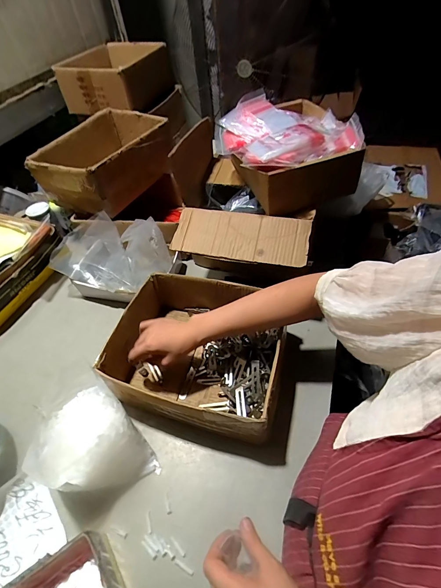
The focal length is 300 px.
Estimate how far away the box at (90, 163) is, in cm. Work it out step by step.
Endpoints: (47, 196), (168, 120)
Actual span ~ 40.5 cm
Apparent span = sqrt((168 - 47)**2 + (196 - 120)**2) = 143 px
Depth = focal length * actual span / apparent span = 300 * 40.5 / 143 = 85.0 cm
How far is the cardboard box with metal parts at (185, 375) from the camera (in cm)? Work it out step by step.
Endpoints: (97, 357), (275, 412)
Actual span ~ 37.3 cm
Apparent span = sqrt((275 - 97)**2 + (412 - 357)**2) = 186 px
Depth = focal length * actual span / apparent span = 300 * 37.3 / 186 = 60.2 cm
